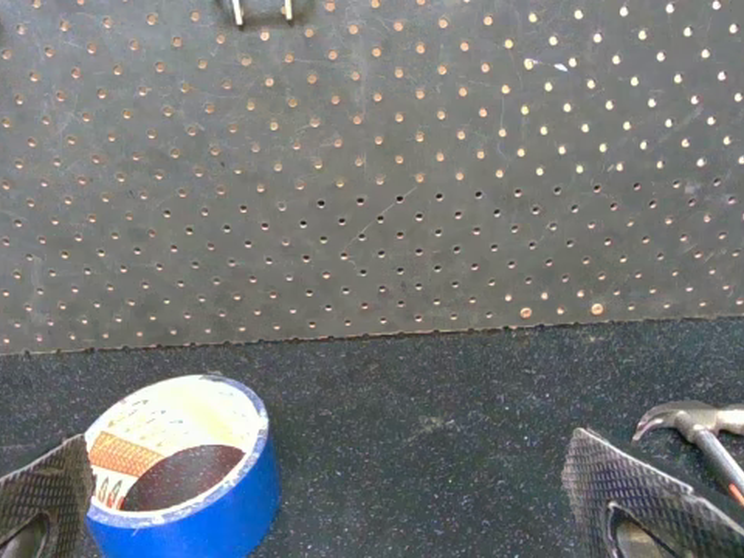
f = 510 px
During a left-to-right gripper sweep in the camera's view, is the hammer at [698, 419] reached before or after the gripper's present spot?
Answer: After
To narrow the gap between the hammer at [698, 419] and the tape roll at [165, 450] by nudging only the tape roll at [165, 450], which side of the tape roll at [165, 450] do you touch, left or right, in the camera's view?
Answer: Left
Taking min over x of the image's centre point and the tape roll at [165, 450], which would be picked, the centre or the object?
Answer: The object
